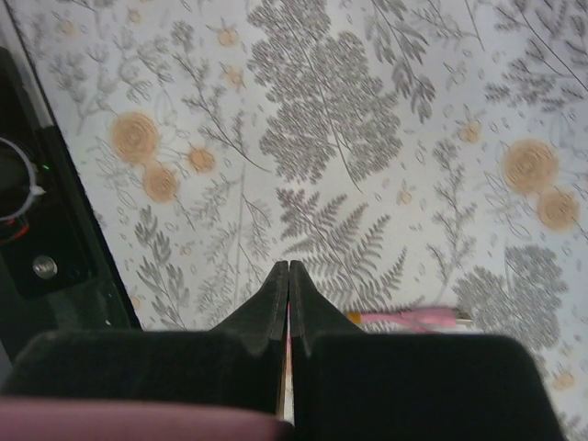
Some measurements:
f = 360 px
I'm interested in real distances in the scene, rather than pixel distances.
The straight-line distance between pixel column 129, row 222 and pixel column 340, row 28 is twenty-two centimetres.
The camera sees pixel column 366, row 144 at a depth of twenty-seven centimetres.
The estimated distance from pixel column 94, row 218 to pixel column 366, row 144 is twenty-three centimetres.
From where the picture was taken, pixel column 129, row 222 is about twenty-nine centimetres away.
Pixel column 340, row 28 sits twenty-six centimetres from the camera.
